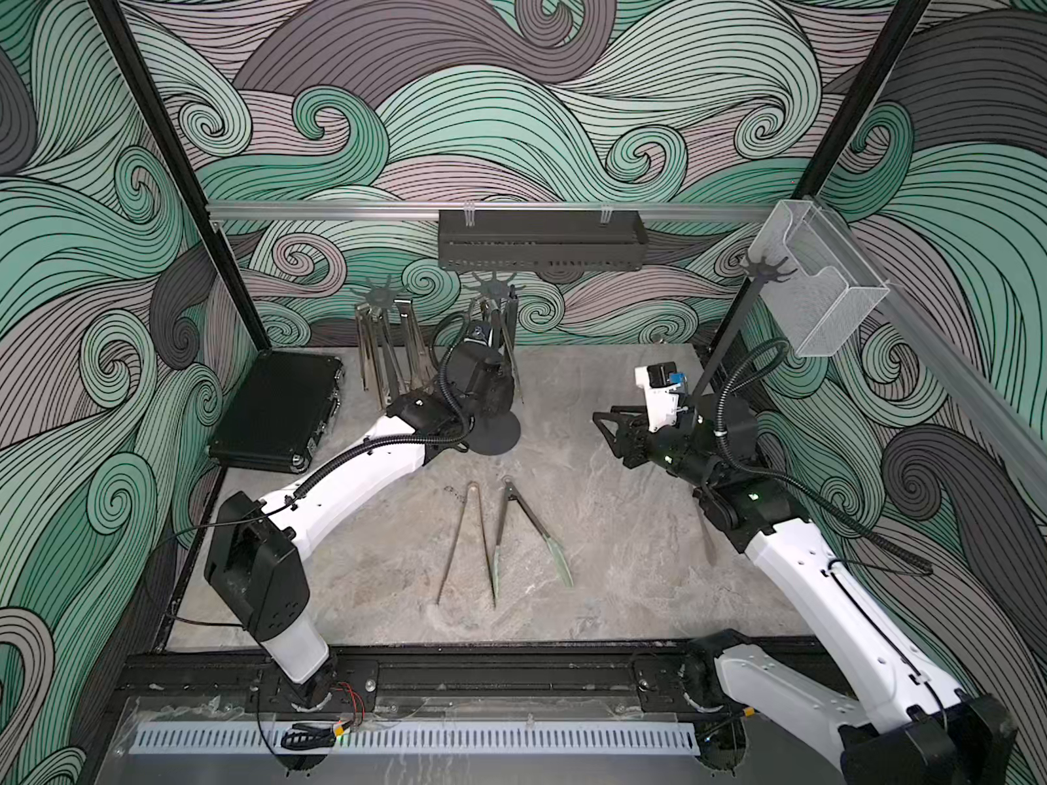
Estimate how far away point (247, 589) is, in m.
0.45
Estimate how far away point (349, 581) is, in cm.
86.2
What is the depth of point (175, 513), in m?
0.91
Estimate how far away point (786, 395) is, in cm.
101.9
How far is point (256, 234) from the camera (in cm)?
103.4
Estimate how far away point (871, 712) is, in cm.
41.4
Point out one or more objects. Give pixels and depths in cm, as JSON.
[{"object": "steel tongs", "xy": [369, 314], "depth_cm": 73.2}, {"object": "black tipped tongs", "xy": [511, 303], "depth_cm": 78.2}, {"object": "green tipped tongs", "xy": [509, 490], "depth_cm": 96.4}, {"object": "white slotted cable duct", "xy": [254, 737], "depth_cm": 71.0}, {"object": "aluminium rail", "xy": [219, 213], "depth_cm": 96.5}]
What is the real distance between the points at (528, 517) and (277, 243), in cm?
79.8
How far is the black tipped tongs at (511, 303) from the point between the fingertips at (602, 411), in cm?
22.8
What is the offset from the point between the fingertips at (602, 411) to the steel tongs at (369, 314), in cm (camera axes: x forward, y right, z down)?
-1.5, -36.3, -15.0
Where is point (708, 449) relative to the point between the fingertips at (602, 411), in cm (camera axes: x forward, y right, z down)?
-17.8, 7.8, 3.6
